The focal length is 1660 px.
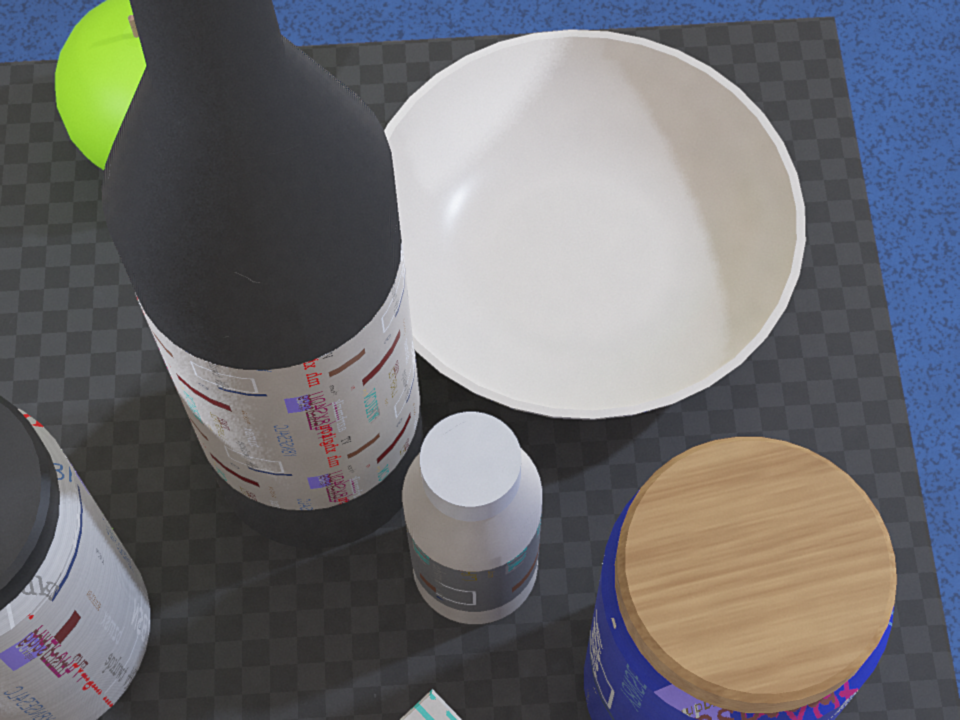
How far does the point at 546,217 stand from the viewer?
2.078 ft

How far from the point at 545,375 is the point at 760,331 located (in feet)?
0.261

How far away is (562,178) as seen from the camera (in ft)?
2.101

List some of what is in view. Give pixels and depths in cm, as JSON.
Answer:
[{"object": "bottle", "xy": [473, 519], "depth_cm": 49.3}]

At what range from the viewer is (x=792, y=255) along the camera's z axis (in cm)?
58.8

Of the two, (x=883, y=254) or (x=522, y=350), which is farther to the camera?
(x=883, y=254)

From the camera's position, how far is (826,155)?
0.648 metres

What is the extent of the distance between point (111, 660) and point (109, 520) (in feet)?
0.233

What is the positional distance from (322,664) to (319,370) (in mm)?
150

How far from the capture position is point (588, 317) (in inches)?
24.21

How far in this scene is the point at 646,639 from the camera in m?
0.434

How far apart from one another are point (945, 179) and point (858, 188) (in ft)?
3.468

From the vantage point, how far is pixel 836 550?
442 millimetres

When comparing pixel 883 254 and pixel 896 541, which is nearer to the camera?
pixel 896 541

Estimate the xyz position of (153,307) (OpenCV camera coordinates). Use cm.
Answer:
(-8.6, -1.4, 43.5)

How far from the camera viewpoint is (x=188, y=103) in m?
0.371

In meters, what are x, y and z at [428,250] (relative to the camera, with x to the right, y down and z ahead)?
(-0.019, -0.041, 0.620)

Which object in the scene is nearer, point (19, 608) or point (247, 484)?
point (19, 608)
